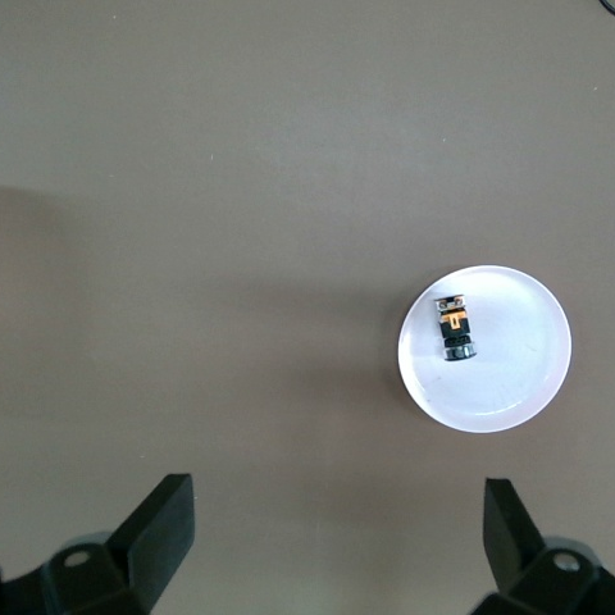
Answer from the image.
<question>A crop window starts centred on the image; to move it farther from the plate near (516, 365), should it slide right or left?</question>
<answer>left</answer>
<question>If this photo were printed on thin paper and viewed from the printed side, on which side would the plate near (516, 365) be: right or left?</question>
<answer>right</answer>
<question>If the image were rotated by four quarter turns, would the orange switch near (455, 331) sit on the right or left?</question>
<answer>right</answer>
